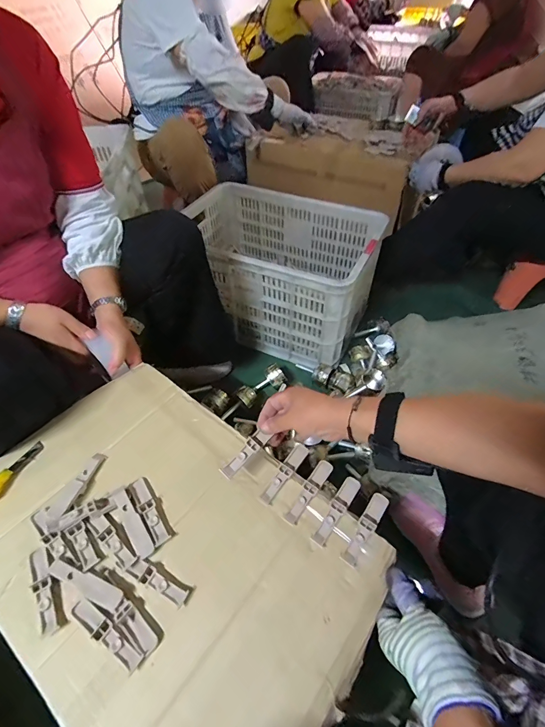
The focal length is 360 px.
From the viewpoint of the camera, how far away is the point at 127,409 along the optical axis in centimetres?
57.6

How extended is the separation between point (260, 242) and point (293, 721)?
1137 millimetres

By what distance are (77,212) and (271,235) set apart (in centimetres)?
64.2

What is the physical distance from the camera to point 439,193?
104.4cm

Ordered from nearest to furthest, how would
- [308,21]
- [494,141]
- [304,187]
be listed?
[494,141]
[304,187]
[308,21]

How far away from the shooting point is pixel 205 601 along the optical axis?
1.326 feet

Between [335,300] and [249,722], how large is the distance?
27.14 inches

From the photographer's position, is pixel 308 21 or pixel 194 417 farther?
pixel 308 21

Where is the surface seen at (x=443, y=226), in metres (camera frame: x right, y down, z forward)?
(0.546, -0.439, 1.149)

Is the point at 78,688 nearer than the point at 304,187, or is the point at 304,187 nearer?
the point at 78,688

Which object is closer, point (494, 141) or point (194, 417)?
point (194, 417)

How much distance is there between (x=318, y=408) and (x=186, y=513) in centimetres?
22.3

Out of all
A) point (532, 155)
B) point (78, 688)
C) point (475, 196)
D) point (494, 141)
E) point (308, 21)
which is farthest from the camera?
point (308, 21)

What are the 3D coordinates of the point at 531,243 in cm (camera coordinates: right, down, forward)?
(77.1, -35.6, 107.1)

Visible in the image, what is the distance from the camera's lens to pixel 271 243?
3.879 feet

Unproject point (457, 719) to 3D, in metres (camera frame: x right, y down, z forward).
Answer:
(0.159, 0.307, 0.310)

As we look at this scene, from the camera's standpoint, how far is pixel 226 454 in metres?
0.526

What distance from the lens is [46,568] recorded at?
0.423 meters

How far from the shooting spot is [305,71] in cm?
198.0

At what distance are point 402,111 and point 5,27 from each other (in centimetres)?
117.4

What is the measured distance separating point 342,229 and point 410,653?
3.122 feet

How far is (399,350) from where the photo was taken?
89.7cm

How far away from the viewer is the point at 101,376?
663mm
